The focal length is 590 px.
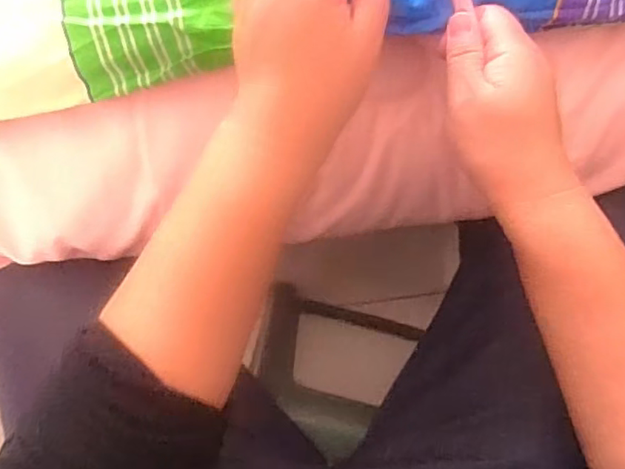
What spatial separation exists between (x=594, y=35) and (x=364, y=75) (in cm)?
19.9

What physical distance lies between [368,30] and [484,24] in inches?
3.32

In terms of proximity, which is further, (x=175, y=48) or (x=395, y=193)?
(x=395, y=193)

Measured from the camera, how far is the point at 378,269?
954mm

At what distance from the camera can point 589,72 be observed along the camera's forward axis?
0.396 metres

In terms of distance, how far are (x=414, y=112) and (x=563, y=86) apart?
0.105 m

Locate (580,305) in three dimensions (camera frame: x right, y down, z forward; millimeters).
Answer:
(140, 35, 314)

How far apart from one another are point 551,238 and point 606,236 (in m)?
0.033

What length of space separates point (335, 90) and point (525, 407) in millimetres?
299

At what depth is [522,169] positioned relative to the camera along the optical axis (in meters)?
0.315

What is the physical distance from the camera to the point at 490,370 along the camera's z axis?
47.9 centimetres

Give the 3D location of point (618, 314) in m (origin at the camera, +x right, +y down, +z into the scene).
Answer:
(0.154, 0.038, 0.302)

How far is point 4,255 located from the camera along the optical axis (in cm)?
46.0

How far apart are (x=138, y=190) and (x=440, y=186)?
0.224 m

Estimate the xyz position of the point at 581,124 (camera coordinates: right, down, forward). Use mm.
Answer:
(190, -79, 406)

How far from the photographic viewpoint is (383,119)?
42.2 centimetres

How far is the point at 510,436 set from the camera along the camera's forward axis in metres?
0.456

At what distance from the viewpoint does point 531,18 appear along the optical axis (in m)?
0.356

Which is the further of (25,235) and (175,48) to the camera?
(25,235)

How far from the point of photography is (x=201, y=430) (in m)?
0.367
